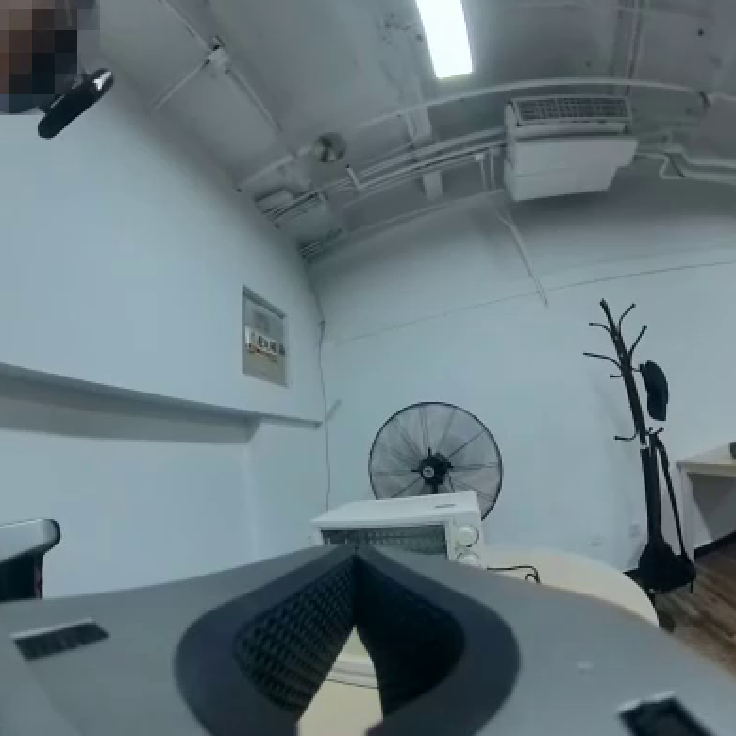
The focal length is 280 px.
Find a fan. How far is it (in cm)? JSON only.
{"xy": [431, 446], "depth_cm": 160.5}
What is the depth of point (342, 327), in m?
2.38
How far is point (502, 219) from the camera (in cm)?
189.7
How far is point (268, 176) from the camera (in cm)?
167.2
